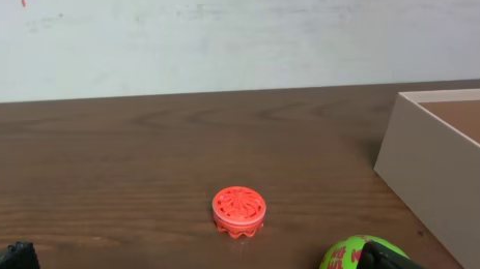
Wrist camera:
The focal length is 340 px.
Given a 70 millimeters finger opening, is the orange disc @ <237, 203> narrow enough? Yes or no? Yes.
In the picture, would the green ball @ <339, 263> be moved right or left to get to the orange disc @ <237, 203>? Left.
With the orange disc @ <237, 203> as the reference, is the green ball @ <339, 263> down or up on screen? Down.
